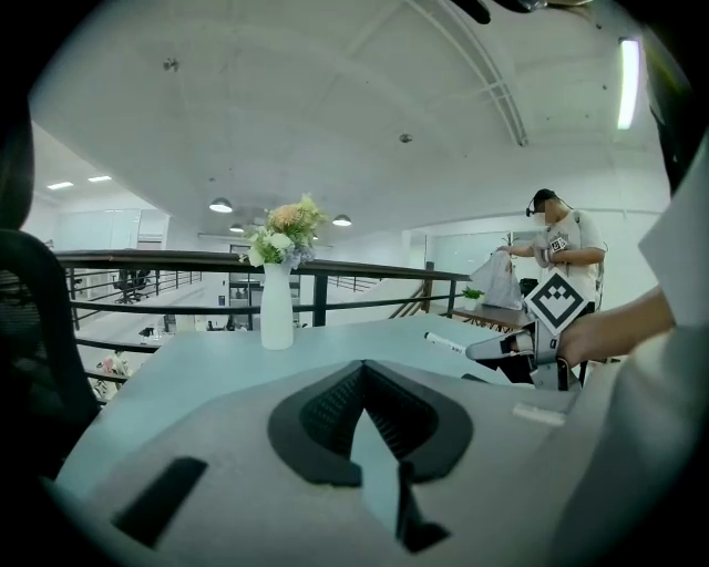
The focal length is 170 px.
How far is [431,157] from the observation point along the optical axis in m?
3.077

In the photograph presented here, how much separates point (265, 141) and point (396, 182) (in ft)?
10.864

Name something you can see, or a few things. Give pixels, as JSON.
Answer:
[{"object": "person", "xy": [558, 260]}]

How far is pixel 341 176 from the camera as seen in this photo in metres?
4.046

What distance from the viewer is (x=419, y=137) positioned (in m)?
2.569

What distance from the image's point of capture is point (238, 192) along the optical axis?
4.057 m

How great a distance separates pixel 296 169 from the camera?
3643 mm

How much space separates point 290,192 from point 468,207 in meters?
4.798

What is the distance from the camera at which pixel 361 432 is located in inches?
7.82

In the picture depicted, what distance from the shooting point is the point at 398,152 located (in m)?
3.070

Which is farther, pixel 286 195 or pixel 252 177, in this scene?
pixel 286 195

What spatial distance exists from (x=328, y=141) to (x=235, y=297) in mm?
6286

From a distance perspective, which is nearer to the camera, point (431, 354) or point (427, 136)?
point (431, 354)

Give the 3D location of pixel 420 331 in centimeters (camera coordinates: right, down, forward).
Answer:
(25.5, 22.1, 66.6)

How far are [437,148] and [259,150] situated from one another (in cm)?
376.2

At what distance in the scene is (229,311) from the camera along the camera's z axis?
631 millimetres

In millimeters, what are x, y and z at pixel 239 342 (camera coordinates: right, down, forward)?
(-357, 188, 417)

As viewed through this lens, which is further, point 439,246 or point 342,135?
point 439,246
